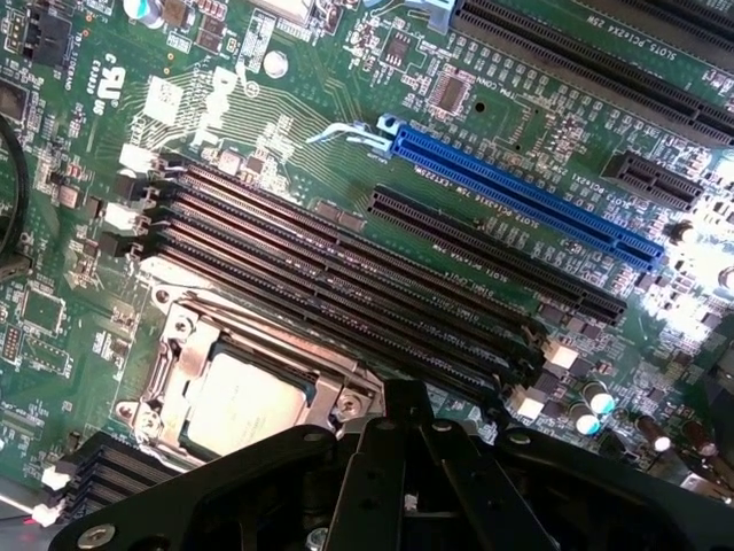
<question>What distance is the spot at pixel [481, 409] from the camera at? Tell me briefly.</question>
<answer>I'd estimate 16.0 centimeters.</answer>
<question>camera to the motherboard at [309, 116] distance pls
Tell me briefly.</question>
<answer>Somewhere near 14.9 centimeters.</answer>
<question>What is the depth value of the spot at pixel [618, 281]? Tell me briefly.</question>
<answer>The spot at pixel [618, 281] sits about 15.2 centimeters away.</answer>
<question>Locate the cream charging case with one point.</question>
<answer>There isn't a cream charging case in this view.</answer>
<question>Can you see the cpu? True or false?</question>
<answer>True.</answer>
